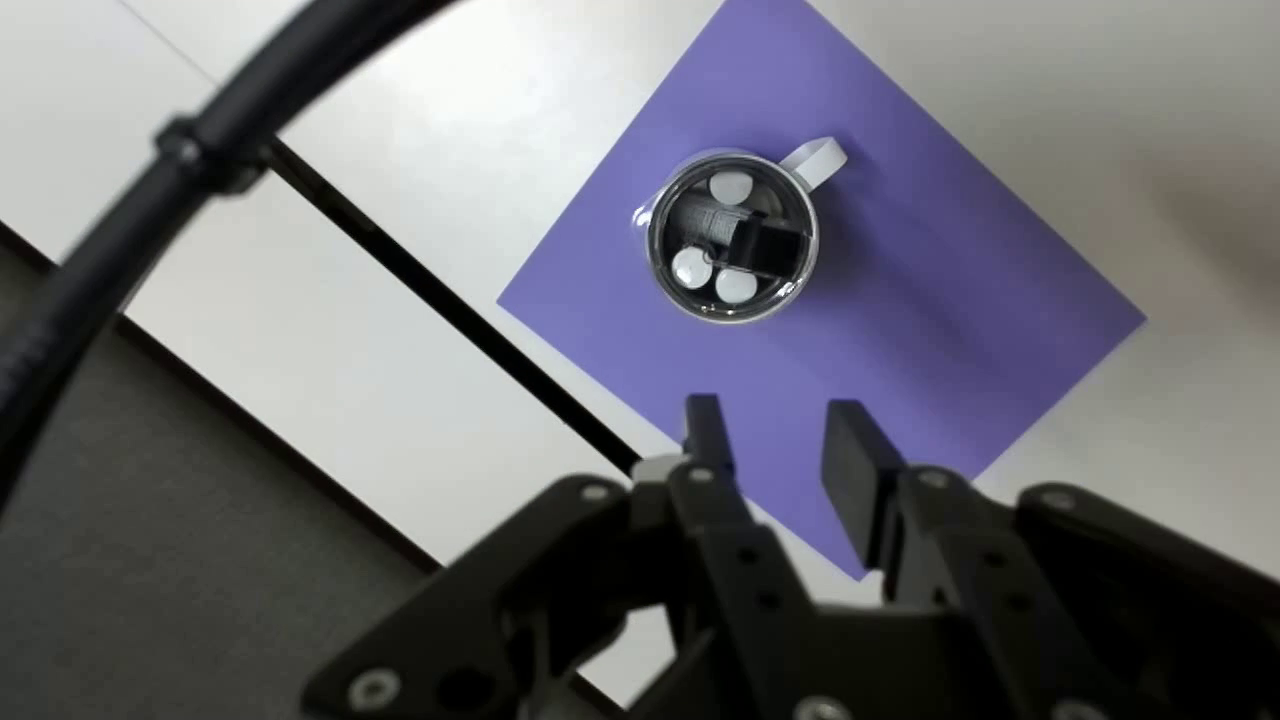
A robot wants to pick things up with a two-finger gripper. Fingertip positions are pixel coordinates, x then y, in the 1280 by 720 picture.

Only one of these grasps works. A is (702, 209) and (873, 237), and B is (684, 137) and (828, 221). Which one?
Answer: B

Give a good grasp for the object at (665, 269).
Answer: [[641, 208], [814, 188]]

